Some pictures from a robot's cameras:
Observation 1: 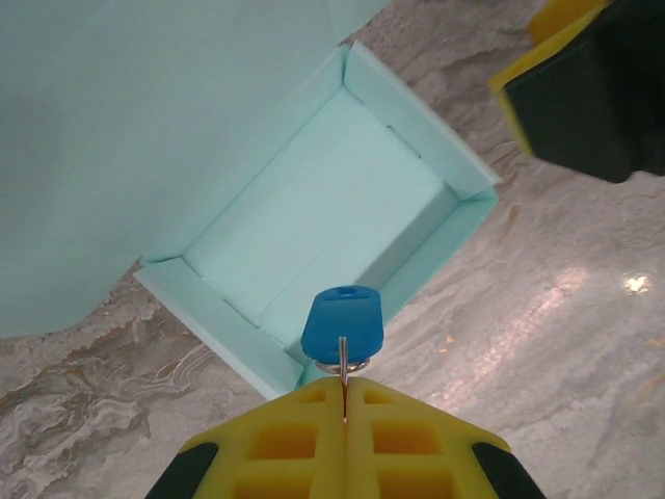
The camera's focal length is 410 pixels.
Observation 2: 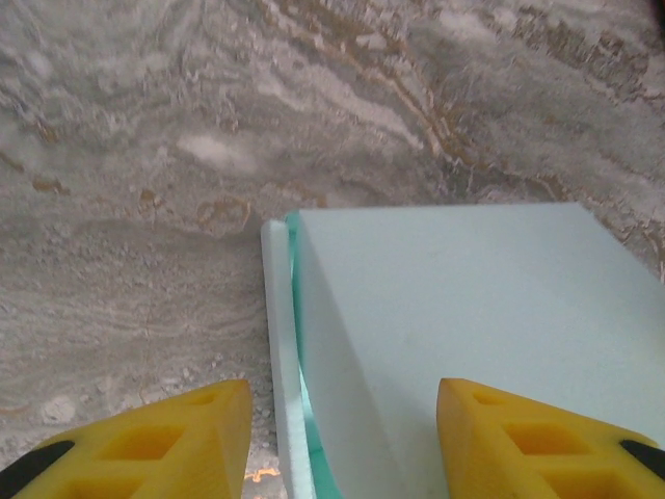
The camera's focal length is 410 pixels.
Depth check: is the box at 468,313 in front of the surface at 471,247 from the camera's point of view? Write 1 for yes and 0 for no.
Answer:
1
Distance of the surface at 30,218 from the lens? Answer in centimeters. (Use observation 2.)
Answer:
~14.7 centimeters
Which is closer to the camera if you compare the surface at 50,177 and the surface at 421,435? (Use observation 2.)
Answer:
the surface at 421,435
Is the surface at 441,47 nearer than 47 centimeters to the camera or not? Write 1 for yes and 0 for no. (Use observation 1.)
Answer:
1
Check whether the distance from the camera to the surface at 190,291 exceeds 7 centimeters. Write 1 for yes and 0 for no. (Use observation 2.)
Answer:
1
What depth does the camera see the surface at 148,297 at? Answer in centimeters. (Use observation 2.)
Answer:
~16.0 centimeters
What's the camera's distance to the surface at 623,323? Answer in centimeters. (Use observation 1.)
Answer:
~24.3 centimeters
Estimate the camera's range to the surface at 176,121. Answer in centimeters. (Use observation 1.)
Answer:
~14.3 centimeters
